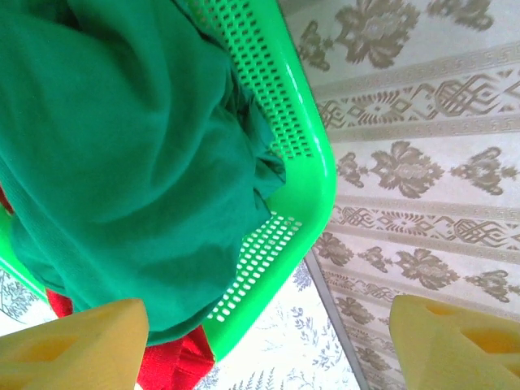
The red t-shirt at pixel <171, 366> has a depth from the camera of 7 inches.
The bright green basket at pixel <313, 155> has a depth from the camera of 13 inches.
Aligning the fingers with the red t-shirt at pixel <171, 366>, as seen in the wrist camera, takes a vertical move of 4 inches down.
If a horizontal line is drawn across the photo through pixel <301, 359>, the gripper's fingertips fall above it.
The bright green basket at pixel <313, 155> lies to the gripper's right.
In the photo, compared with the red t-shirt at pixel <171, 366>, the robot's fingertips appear higher.
